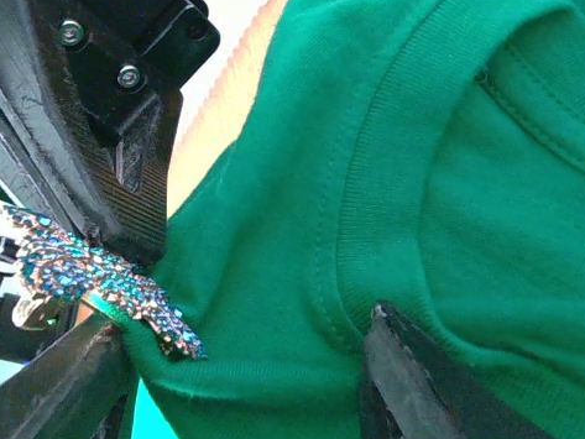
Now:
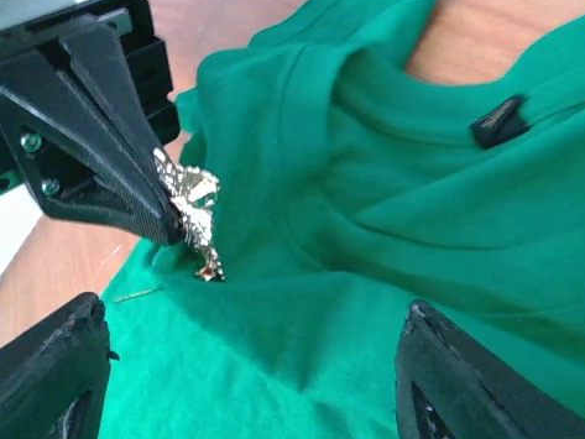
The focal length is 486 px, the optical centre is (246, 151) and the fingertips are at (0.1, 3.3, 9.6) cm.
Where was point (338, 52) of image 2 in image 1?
[513, 8]
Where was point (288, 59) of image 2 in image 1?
[418, 8]
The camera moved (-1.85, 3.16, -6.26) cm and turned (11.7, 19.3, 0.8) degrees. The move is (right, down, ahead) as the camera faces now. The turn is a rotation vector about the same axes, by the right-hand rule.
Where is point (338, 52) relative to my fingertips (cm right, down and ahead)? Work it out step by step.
In image 1: (513, 8)
Lens distortion: small
Corrected for the turn = (513, 8) rotated by (-11.7, -19.3, -0.8) degrees = (320, 119)
Parallax in y = 119 - 52 = 67 px
Pixels from centre = 119 - 151 = -32 px
Depth = (focal length * move down - pixels from centre * move ahead) / parallax = (486 * 3.16 - (-32) * (-6.26)) / 67 = (1535.76 - 200.32) / 67 = 1335.44 / 67 = 19.9 cm
Right of the camera = (x - centre x) * depth / focal length = (338 - 246) * 19.9 / 486 = 3.8 cm
Down from the camera = (y - centre y) * depth / focal length = (52 - 151) * 19.9 / 486 = -4.1 cm
Offset = (right, down, depth) - fingertips = (3.8, -4.1, 19.9) - (0.1, 3.3, 9.6) = (3.7, -7.4, 10.3) cm
Between the fingers? no
